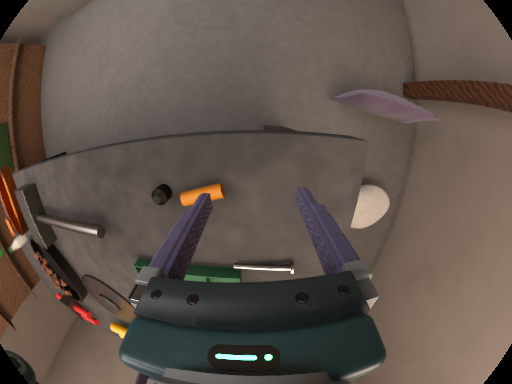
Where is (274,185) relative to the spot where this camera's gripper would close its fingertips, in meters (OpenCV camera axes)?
(0.028, -0.015, 0.075)

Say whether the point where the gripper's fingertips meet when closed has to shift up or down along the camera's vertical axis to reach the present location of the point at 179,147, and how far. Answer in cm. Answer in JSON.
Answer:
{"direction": "up", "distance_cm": 6.6}

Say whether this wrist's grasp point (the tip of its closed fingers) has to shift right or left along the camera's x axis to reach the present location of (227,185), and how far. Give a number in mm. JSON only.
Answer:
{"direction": "left", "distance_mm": 37}

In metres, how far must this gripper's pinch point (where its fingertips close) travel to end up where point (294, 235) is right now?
0.142

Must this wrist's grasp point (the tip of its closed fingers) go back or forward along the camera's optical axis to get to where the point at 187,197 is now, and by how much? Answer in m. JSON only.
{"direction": "forward", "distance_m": 0.062}

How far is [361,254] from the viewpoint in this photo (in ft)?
4.409

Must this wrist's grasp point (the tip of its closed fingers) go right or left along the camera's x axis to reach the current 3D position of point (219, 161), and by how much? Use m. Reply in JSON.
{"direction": "left", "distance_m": 0.045}

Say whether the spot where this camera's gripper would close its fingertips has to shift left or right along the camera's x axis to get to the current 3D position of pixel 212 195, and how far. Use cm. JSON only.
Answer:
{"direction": "left", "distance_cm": 5.4}

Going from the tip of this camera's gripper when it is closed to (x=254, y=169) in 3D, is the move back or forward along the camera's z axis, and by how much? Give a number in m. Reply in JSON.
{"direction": "forward", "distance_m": 0.066}

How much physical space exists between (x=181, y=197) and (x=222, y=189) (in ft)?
0.192

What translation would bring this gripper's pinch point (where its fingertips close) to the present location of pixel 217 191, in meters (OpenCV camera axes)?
(-0.047, -0.006, 0.058)

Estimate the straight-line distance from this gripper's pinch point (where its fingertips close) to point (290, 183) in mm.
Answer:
91

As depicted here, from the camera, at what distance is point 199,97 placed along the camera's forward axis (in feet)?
2.849

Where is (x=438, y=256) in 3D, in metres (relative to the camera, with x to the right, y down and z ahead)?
(1.161, 0.410, 0.660)

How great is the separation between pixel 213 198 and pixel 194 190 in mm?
29

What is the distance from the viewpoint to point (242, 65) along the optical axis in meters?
0.800

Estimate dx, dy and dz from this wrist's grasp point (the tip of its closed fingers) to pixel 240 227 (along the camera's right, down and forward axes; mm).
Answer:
(-21, 49, 103)

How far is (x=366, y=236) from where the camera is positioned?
126.1 centimetres

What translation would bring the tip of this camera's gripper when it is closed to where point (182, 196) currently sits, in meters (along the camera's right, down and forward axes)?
(-0.098, 0.000, 0.063)
